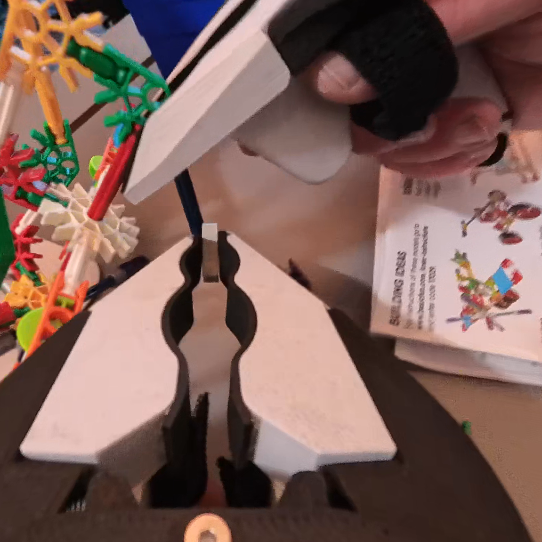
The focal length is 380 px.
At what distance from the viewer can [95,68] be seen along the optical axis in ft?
0.35

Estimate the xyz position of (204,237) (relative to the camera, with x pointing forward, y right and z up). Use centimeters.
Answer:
(13.8, -2.6, 1.2)

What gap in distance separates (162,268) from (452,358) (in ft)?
0.43

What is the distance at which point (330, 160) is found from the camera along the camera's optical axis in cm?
14.0

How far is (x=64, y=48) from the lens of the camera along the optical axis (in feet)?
0.33

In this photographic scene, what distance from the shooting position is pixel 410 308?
0.574ft

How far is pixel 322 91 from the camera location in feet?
0.37

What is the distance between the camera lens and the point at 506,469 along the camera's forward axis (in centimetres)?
14.8

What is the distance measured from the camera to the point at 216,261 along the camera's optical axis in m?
0.14

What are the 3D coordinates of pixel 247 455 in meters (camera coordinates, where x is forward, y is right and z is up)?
(0.076, -0.006, -0.038)

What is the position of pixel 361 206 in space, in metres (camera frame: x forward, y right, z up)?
(0.239, 0.051, 0.038)

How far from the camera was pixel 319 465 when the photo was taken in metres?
0.06

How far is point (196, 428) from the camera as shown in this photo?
0.548 feet
